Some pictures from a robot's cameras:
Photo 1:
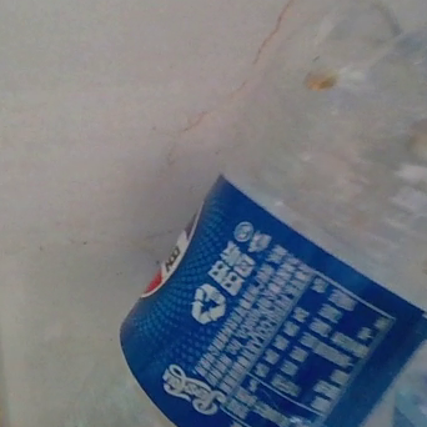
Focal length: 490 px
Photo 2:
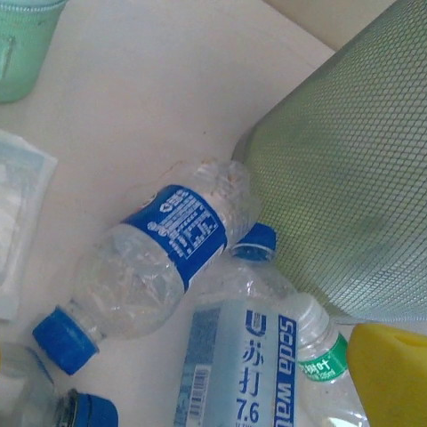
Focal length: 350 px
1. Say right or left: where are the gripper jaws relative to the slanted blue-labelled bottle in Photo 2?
right
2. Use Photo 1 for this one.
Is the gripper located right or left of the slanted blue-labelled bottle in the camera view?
left
